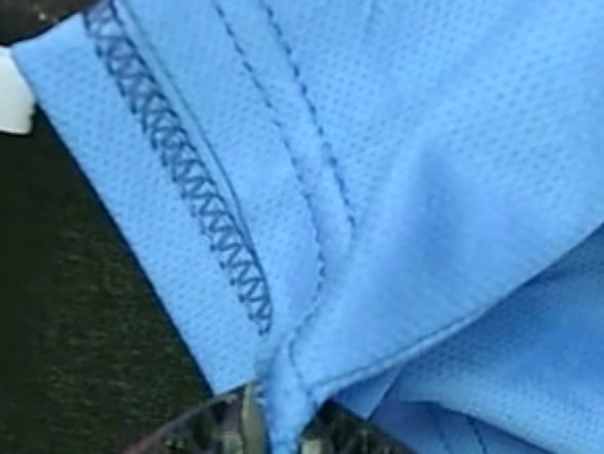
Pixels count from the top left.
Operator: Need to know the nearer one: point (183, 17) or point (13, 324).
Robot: Point (183, 17).
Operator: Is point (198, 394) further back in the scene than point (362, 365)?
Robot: Yep.
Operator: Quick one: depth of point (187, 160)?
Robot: 5.7 inches.
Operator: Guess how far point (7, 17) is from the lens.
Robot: 6.1 inches.
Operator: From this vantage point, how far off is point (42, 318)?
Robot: 6.8 inches.
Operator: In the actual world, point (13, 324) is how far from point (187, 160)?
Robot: 2.1 inches.
